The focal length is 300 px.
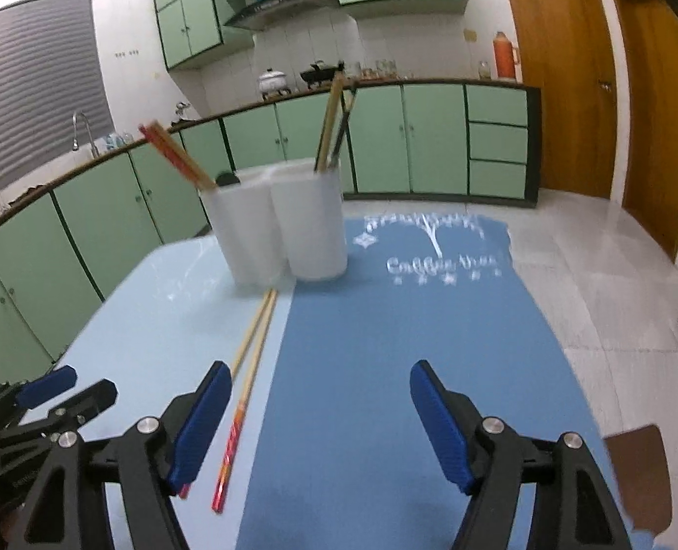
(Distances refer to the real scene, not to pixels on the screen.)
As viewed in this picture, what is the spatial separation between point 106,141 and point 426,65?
7.682ft

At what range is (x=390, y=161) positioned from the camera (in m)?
1.772

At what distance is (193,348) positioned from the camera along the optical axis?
269 millimetres

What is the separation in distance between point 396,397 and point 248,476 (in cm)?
11.8

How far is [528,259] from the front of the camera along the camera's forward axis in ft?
3.885

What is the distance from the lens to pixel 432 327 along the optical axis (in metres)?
0.256

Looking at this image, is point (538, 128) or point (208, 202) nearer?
point (208, 202)

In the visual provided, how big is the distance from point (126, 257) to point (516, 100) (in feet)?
7.600

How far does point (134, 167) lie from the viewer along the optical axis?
4.201 ft

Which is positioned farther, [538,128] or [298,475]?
[538,128]

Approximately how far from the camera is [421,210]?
173.0cm

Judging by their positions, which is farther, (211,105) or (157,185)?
(211,105)

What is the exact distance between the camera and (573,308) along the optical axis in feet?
2.927

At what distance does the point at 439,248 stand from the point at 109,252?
155.5 cm

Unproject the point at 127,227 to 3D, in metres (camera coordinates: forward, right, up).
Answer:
(1.302, -1.113, 0.269)

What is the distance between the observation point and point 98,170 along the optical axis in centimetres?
107.8

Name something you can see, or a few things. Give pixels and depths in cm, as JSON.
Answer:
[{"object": "darker blue mat", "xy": [393, 361], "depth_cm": 23.0}]

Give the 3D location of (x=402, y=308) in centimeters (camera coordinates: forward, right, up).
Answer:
(28.1, 6.0, -3.2)
